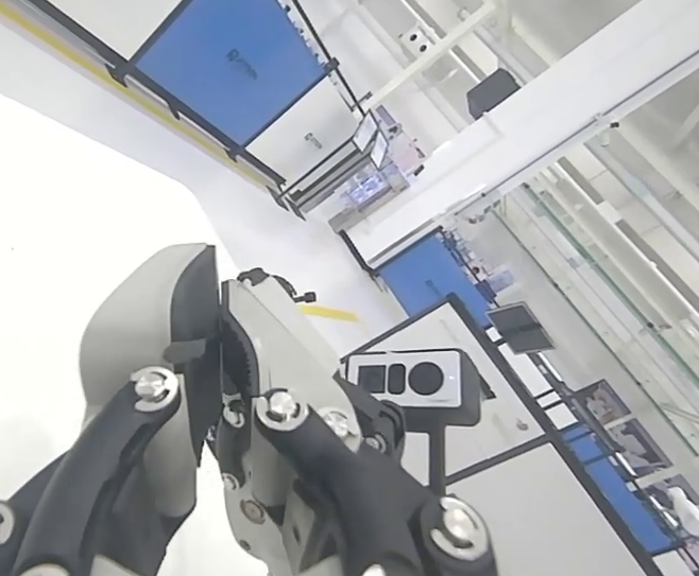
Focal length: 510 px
The spot at x=235, y=162 vs the spot at x=253, y=68: is the first one farther from the camera? Return a boolean.

True

For this image, determine the depth of the spot at x=479, y=58. In metres, please. No need to be exact. Tell me briefly.

About 4.8m from the camera.

What distance separates the spot at x=329, y=162 from the camera, in metres? No need to be exact. Tell me briefly.

That's 4.0m.

how far apart the spot at x=329, y=162 and the spot at x=479, y=58
In metres, please. No need to be exact. Tell me briefly.

That's roughly 1.8m.

